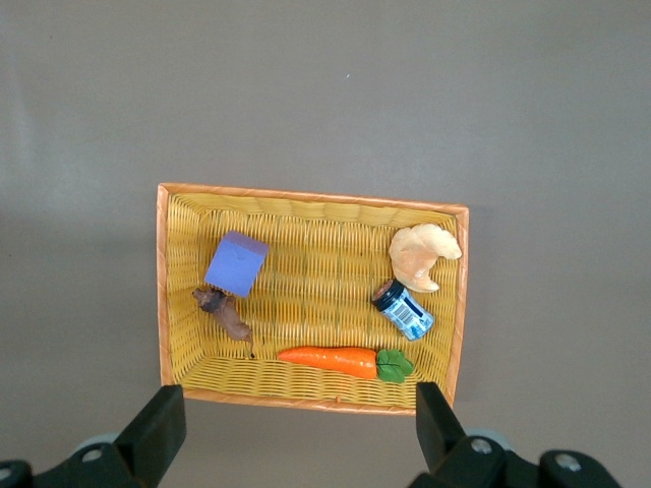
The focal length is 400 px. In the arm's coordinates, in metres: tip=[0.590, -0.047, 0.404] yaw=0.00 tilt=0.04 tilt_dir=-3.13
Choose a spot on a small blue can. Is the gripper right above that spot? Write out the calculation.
Small blue can: at (394, 300)
Spot straight below the gripper: (327, 254)
Offset right in the image ~ 0.089 m
Offset up in the image ~ -0.057 m
Image right, in the arm's axes = (cos(yaw), sin(yaw)) = (cos(0.00), sin(0.00)) = (1.000, 0.000)
Image up, in the arm's axes = (-sin(yaw), cos(yaw)) = (0.000, 1.000)
Move = offset right * image right + offset up * image up = 0.089 * (1.000, 0.000) + (-0.057) * (0.000, 1.000) = (0.089, -0.057) m
New position = tip + move = (0.590, -0.047) + (0.089, -0.057) = (0.679, -0.104) m
Distance to move = sqrt(0.089**2 + (-0.057)**2) = 0.106 m
Lined up (within 0.02 m)? 0.106 >= 0.02, so no
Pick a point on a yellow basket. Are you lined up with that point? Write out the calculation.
Yellow basket: at (327, 263)
Spot straight below the gripper: (327, 254)
Offset right in the image ~ -0.001 m
Offset up in the image ~ -0.013 m
Image right, in the arm's axes = (cos(yaw), sin(yaw)) = (cos(0.00), sin(0.00)) = (1.000, 0.000)
Image up, in the arm's axes = (-sin(yaw), cos(yaw)) = (0.000, 1.000)
Move = offset right * image right + offset up * image up = -0.001 * (1.000, 0.000) + (-0.013) * (0.000, 1.000) = (-0.001, -0.013) m
New position = tip + move = (0.590, -0.047) + (-0.001, -0.013) = (0.589, -0.060) m
Distance to move = sqrt((-0.001)**2 + (-0.013)**2) = 0.013 m
Lined up (within 0.02 m)? 0.013 < 0.02, so yes
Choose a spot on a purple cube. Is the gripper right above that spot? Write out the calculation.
Purple cube: at (240, 254)
Spot straight below the gripper: (327, 254)
Offset right in the image ~ -0.108 m
Offset up in the image ~ 0.011 m
Image right, in the arm's axes = (cos(yaw), sin(yaw)) = (cos(0.00), sin(0.00)) = (1.000, 0.000)
Image up, in the arm's axes = (-sin(yaw), cos(yaw)) = (0.000, 1.000)
Move = offset right * image right + offset up * image up = -0.108 * (1.000, 0.000) + 0.011 * (0.000, 1.000) = (-0.108, 0.011) m
New position = tip + move = (0.590, -0.047) + (-0.108, 0.011) = (0.482, -0.036) m
Distance to move = sqrt((-0.108)**2 + 0.011**2) = 0.109 m
Lined up (within 0.02 m)? 0.109 >= 0.02, so no
